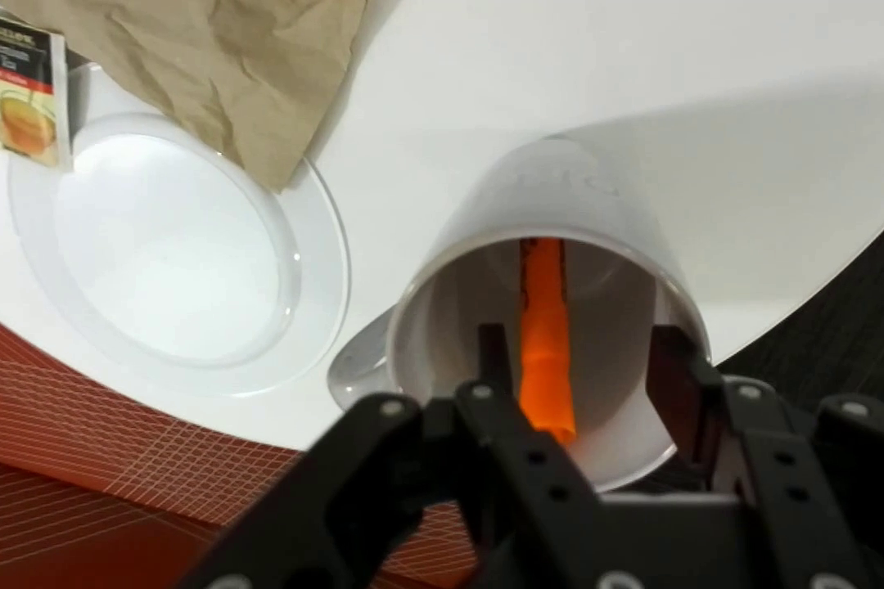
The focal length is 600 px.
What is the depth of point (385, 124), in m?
0.262
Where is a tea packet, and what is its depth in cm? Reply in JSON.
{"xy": [20, 58], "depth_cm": 26.8}
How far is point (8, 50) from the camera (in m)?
0.268
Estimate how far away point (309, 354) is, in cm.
32.1
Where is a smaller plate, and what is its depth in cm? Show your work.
Pixel: (190, 267)
Opposite edges: (9, 172), (340, 322)
Apparent size = √((340 - 9)² + (322 - 172)²) = 363 px
Real size ≈ 18.0 cm
Distance from the camera = focal length · real size / apparent size = 600 · 18.0 / 363 = 29.8 cm
